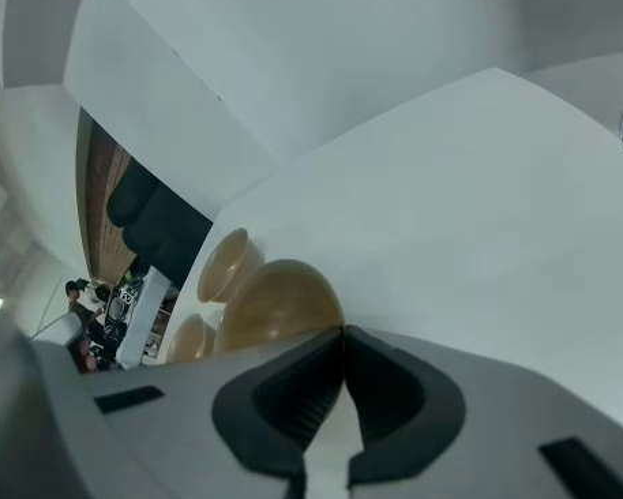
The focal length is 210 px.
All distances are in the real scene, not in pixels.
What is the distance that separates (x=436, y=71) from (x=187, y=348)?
61.5 centimetres

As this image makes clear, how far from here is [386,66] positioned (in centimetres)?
26.9

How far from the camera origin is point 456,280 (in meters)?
0.126

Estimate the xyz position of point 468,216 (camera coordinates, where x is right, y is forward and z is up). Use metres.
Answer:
(0.131, 0.141, 0.026)

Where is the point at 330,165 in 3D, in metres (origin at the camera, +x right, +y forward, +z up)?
(0.031, 0.336, 0.146)

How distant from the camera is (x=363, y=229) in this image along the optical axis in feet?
0.703

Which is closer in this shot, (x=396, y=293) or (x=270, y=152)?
(x=396, y=293)

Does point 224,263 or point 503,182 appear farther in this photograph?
point 224,263

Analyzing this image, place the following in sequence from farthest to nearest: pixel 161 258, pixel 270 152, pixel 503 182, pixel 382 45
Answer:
pixel 161 258 → pixel 270 152 → pixel 382 45 → pixel 503 182

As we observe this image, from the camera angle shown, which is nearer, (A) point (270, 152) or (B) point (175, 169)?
(A) point (270, 152)

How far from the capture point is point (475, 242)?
12.8 cm

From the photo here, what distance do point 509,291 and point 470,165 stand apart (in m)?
0.134

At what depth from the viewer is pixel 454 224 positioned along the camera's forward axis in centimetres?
14.6

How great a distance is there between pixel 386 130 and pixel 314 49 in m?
0.201

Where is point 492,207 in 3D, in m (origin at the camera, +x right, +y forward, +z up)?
(0.149, 0.128, 0.032)

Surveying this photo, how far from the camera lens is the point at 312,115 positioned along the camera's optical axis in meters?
0.371

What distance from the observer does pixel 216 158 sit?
1.602 feet

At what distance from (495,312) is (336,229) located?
0.593ft

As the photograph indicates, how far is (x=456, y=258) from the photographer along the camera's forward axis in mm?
134

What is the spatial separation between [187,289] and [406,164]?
0.528 metres

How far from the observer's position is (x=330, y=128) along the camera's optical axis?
0.390 m

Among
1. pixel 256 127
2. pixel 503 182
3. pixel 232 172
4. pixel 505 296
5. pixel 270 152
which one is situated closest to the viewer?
pixel 505 296

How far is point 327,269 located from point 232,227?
13.42 inches
